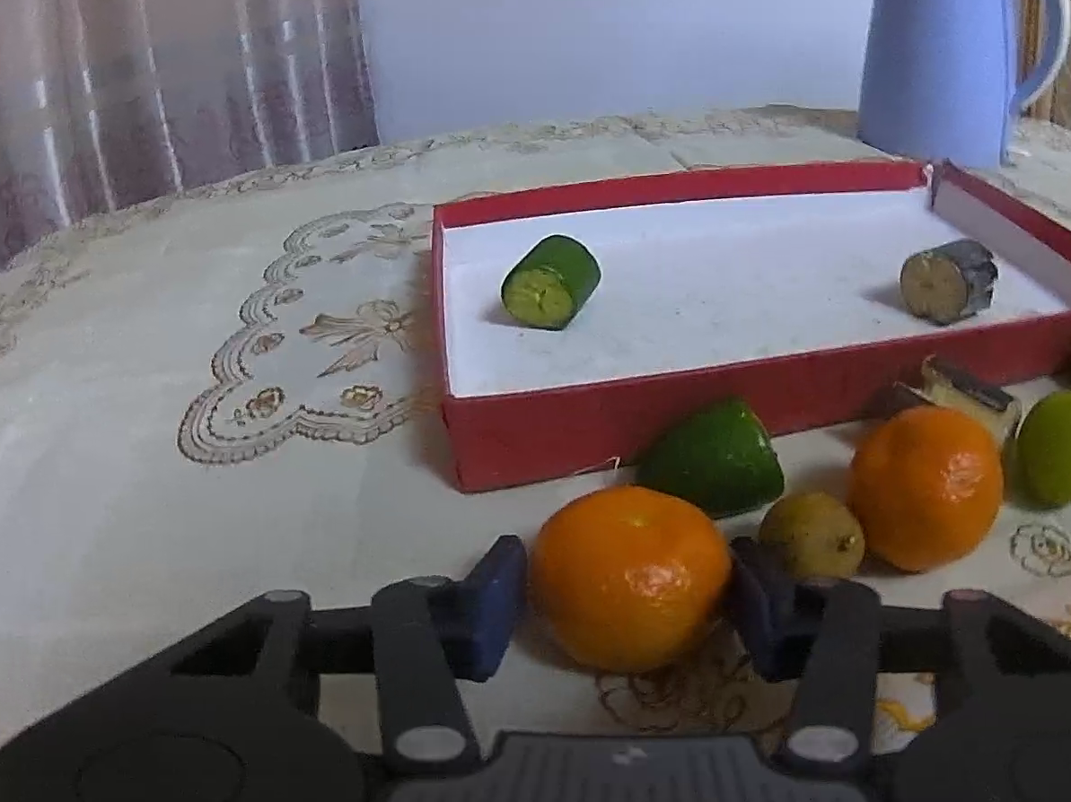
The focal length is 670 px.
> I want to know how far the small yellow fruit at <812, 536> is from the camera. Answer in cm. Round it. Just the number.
15
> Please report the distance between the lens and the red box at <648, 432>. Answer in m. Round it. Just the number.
0.20
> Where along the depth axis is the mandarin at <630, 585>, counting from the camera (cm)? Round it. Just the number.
12
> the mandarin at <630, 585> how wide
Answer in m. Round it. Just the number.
0.04
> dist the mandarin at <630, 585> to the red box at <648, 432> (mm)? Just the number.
80
